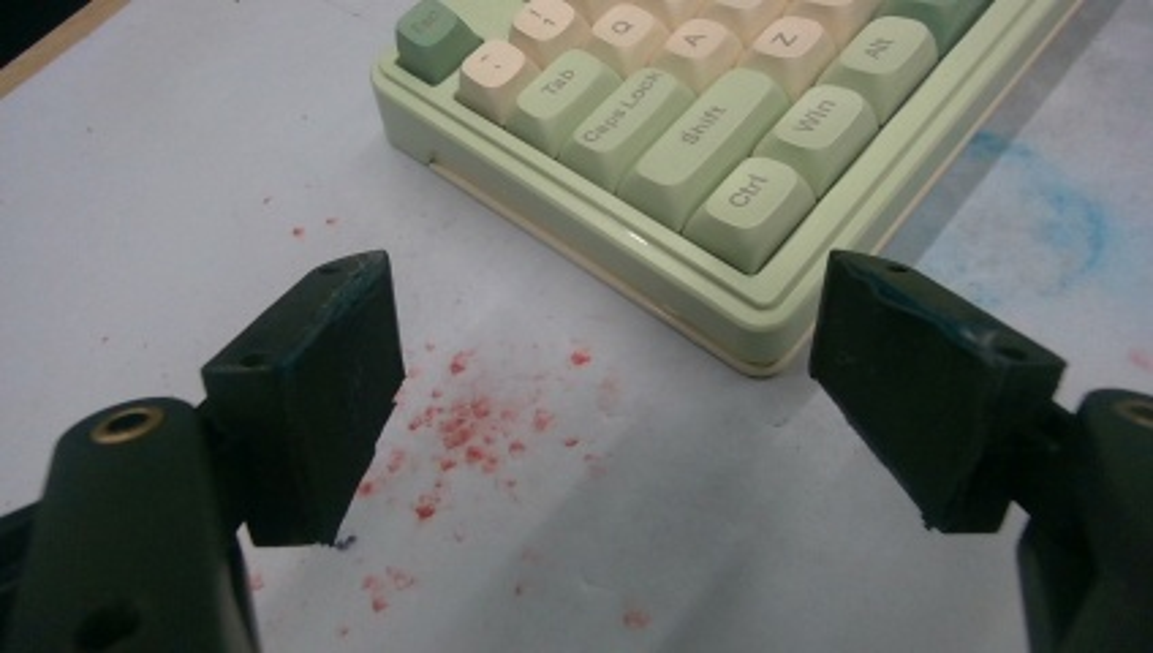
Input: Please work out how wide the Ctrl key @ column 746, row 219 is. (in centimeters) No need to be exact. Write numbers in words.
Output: two centimetres
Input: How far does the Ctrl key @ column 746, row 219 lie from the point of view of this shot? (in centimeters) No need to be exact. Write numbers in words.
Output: twelve centimetres
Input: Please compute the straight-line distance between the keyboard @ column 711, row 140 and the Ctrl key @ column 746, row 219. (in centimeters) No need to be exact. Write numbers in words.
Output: two centimetres
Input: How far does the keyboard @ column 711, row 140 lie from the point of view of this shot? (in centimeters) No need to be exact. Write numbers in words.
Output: thirteen centimetres
